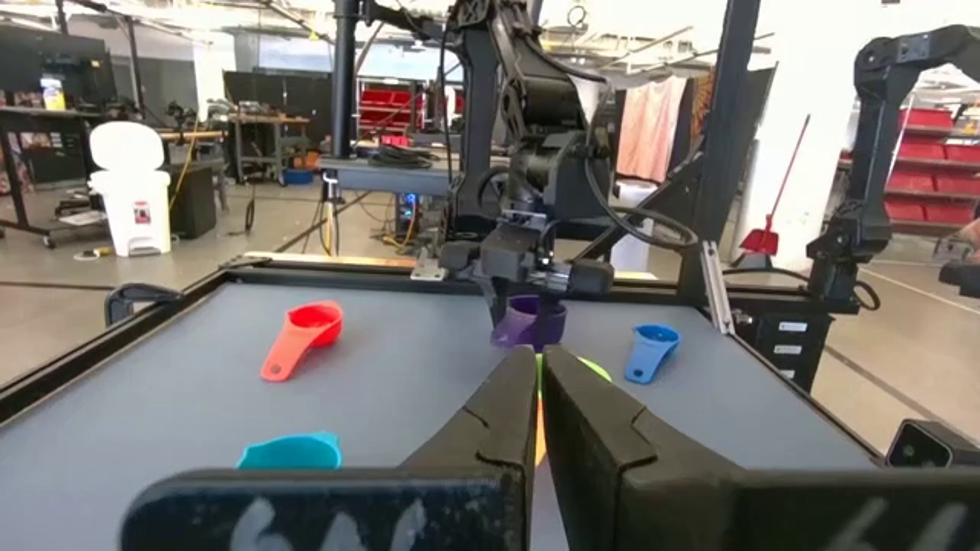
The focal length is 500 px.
Q1. Quick sanity check: is the purple measuring cup at x=529, y=323 closer than 56 centimetres to the end effector tips?
A1. yes

